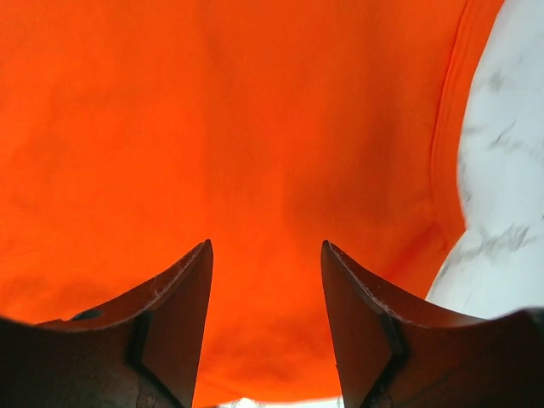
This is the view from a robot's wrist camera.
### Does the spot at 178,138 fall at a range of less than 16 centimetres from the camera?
no

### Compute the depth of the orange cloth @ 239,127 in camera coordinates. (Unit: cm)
20.0 centimetres

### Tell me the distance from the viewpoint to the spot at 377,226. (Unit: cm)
19.1 centimetres

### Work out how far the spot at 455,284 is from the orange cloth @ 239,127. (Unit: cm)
15.7 centimetres

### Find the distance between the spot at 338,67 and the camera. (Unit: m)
0.177 metres

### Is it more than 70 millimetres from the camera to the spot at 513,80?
yes

